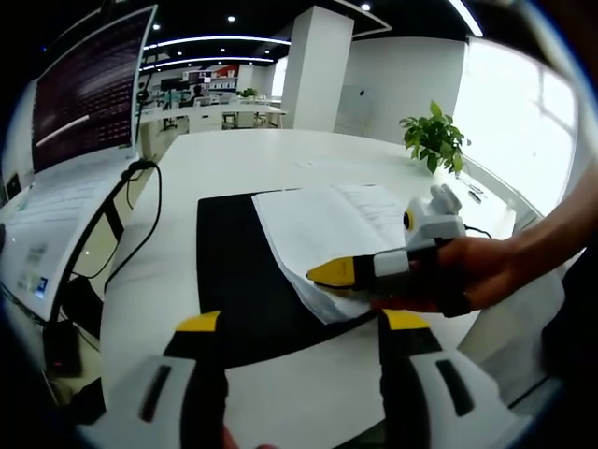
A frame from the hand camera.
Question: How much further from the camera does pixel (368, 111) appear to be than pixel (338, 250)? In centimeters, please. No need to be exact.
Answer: Approximately 249 cm.

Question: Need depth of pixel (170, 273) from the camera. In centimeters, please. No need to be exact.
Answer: Approximately 22 cm.

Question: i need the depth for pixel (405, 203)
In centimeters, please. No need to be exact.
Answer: Approximately 49 cm.

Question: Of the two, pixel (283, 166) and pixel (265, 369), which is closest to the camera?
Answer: Pixel (265, 369).

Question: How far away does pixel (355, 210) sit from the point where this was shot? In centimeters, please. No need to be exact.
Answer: Approximately 39 cm.

